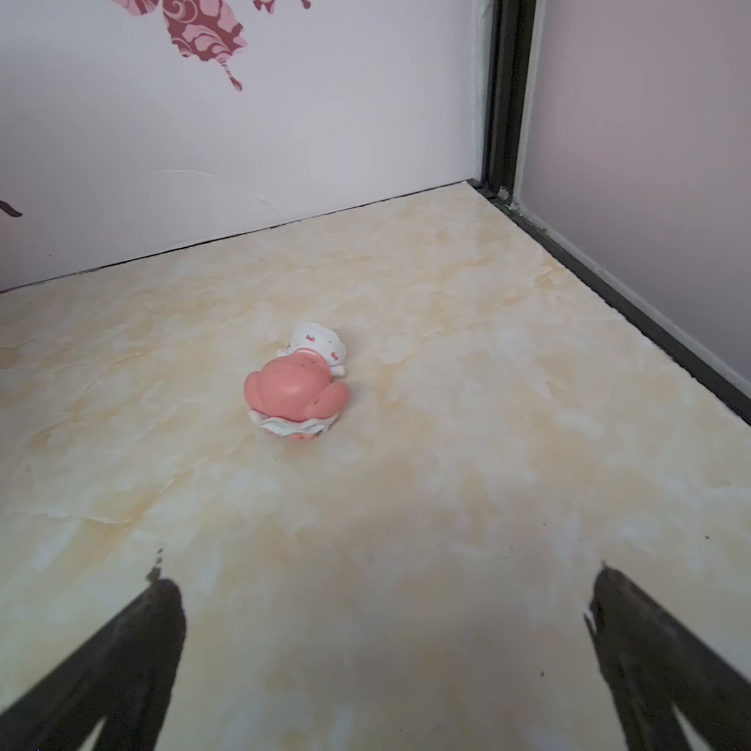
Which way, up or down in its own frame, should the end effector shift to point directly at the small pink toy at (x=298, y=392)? It's down in the gripper's frame.
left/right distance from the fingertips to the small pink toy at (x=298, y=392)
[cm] Maybe 5.1 centimetres left.
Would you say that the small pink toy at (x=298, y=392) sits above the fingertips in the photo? Yes.
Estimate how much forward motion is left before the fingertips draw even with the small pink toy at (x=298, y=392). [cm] The small pink toy at (x=298, y=392): 13.5 centimetres.
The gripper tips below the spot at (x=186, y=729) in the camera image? No.
